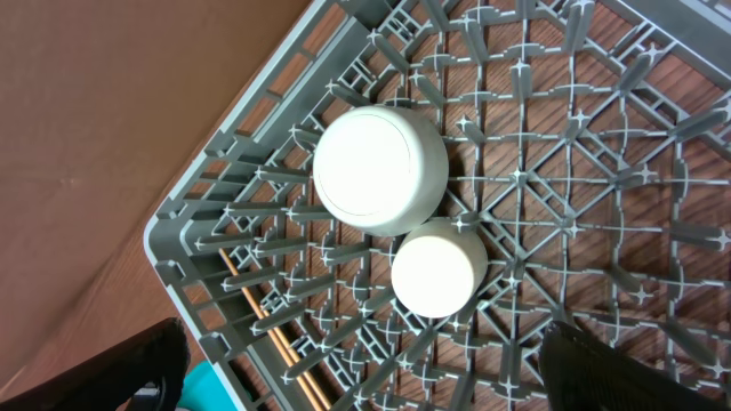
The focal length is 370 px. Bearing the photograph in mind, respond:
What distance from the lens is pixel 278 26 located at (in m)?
0.432

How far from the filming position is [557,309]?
310 mm

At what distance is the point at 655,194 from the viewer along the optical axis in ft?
0.939

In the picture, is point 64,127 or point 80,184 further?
point 80,184

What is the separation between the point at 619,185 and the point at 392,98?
214 mm

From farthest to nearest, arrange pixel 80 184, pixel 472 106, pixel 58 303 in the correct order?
pixel 58 303 > pixel 80 184 > pixel 472 106

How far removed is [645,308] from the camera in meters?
0.285

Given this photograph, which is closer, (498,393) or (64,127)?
(498,393)

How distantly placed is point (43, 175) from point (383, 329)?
1.304ft

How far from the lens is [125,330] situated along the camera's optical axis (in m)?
0.570

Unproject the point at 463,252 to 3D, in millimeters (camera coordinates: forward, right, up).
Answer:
(252, 69, -33)

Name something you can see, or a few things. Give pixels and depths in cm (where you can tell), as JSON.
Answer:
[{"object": "grey dish rack", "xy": [229, 206]}, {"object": "upturned grey-green bowl", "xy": [379, 169], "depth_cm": 29.1}, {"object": "whitish cup", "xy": [440, 271], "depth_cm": 25.6}]

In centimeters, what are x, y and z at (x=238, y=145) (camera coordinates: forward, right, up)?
(38.1, -12.8, 6.0)

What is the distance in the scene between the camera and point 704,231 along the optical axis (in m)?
0.257

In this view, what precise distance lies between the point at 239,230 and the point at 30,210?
233mm

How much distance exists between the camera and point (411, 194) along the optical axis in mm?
282

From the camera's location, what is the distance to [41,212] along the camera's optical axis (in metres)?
0.430

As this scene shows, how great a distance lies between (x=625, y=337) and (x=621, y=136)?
160 mm
